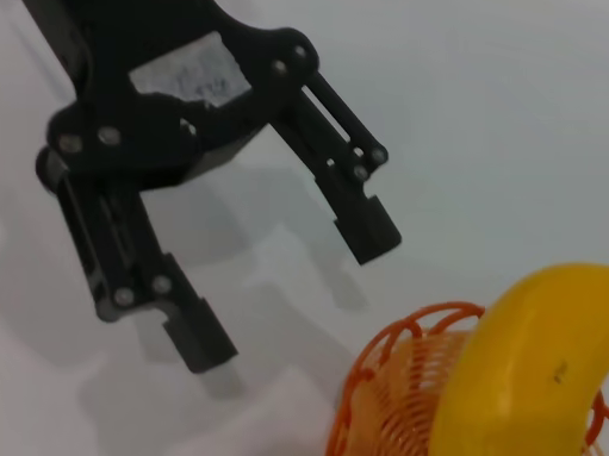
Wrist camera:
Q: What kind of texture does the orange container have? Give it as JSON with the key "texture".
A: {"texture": "woven"}
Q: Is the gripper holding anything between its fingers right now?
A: No, there is nothing between the gripper's fingers.
Q: Which of these two is further from the camera: the spot at (452, 10), the spot at (427, 367)?
A: spot at (452, 10)
Q: what is distance of the basket located at (381, 400) to the camera
Measure in m.
A: 0.260
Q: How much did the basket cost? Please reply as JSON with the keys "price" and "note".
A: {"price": null, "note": "The photo can't show what the basket cost."}
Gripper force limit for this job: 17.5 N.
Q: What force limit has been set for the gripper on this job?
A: The gripper force limit is set to 17.5 N.
